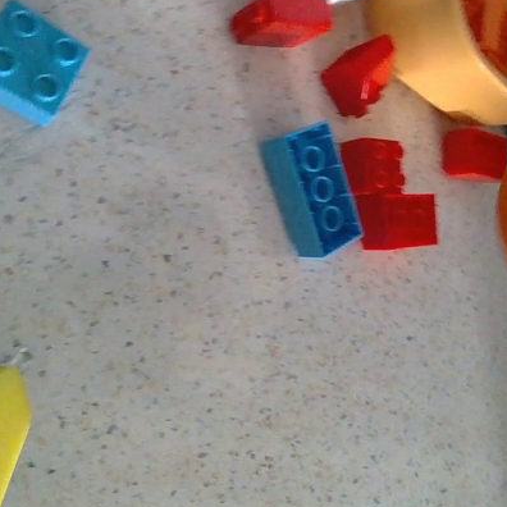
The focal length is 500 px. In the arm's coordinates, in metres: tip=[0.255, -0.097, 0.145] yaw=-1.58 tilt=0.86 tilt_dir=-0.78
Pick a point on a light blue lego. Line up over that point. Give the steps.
Light blue lego: at (26, 60)
Where the gripper would land: (66, 326)
Offset right in the image ≈ -0.024 m
Offset up in the image ≈ 0.095 m
Image right, in the arm's axes = (cos(yaw), sin(yaw)) = (cos(-1.58), sin(-1.58)) = (-0.009, -1.000)
Image up, in the arm's axes = (-sin(yaw), cos(yaw)) = (1.000, -0.009)
Move = offset right * image right + offset up * image up = -0.024 * (-0.009, -1.000) + 0.095 * (1.000, -0.009) = (0.095, 0.023) m
Goal = tip + move = (0.255, -0.097) + (0.095, 0.023) = (0.350, -0.074) m
Distance to move = sqrt(0.095^2 + 0.023^2) = 0.098 m
Already lined up (within 0.02 m)? 0.098 >= 0.02, so no
